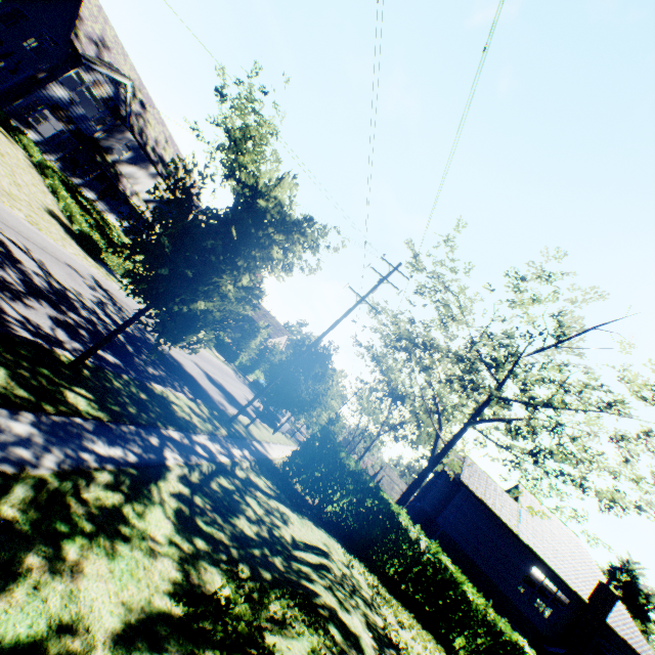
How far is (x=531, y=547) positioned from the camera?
74.1 feet

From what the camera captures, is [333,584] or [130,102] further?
[130,102]

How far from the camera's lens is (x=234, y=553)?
6.76 meters

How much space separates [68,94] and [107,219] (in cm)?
1031

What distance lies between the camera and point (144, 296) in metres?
7.56

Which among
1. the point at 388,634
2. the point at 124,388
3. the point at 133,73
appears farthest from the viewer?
the point at 133,73

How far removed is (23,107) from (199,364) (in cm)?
2232

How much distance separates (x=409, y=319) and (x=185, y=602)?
13792 millimetres

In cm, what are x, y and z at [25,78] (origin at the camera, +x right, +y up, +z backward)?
(-2095, 1726, -2269)

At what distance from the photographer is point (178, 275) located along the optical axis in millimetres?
7094

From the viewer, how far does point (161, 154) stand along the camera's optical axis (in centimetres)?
3444

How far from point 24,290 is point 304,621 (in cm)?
982

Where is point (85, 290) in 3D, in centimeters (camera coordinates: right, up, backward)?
(-939, 145, -1271)

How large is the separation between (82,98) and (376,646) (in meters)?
48.1

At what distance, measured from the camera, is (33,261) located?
33.7 feet

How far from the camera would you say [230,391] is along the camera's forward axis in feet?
79.4

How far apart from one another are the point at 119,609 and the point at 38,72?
33.7 metres

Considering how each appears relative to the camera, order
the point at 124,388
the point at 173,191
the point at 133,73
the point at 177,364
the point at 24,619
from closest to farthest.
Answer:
1. the point at 24,619
2. the point at 173,191
3. the point at 124,388
4. the point at 177,364
5. the point at 133,73

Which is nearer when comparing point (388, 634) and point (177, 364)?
point (388, 634)

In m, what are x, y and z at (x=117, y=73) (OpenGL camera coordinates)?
(-16.21, 19.60, -25.23)

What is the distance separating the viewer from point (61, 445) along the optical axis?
4.92 m

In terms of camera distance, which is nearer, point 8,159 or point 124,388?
point 124,388

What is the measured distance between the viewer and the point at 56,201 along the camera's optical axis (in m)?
20.5
